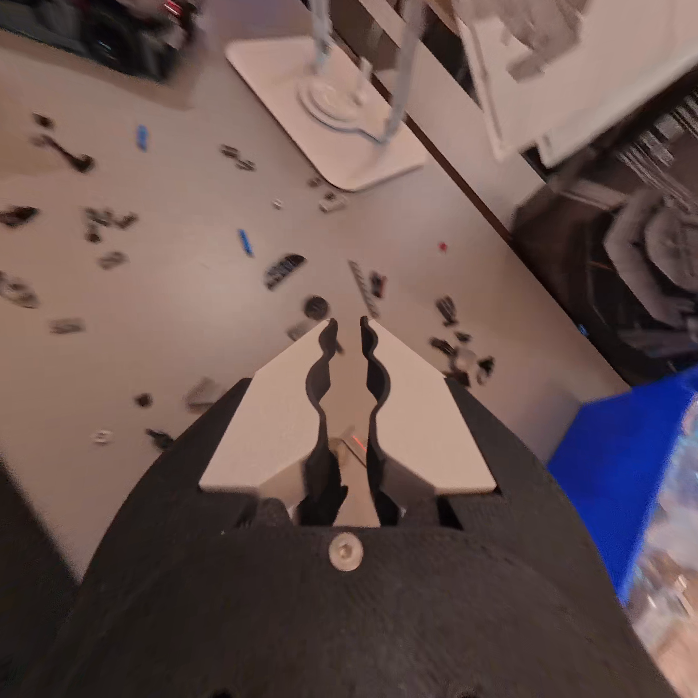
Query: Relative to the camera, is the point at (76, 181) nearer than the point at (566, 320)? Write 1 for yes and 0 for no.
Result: 1
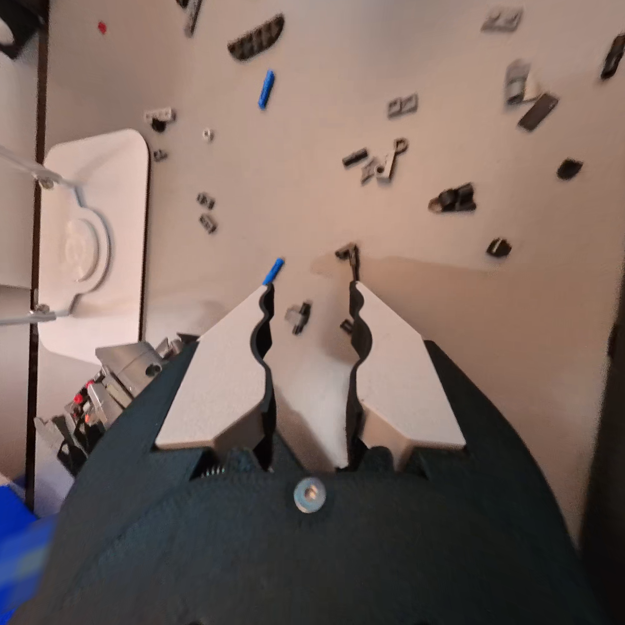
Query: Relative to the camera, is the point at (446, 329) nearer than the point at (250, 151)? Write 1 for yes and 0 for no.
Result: 1
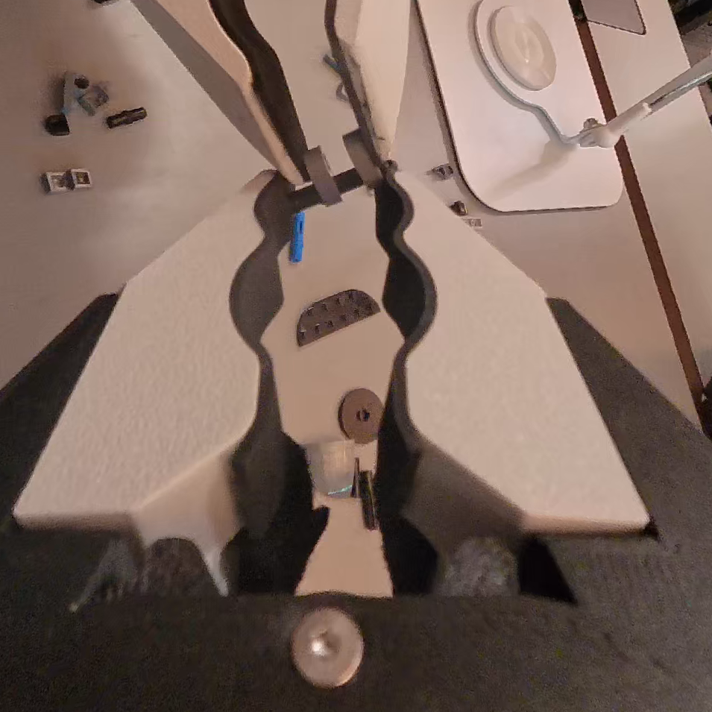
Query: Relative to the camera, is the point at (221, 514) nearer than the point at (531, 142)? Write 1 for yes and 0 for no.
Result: 1
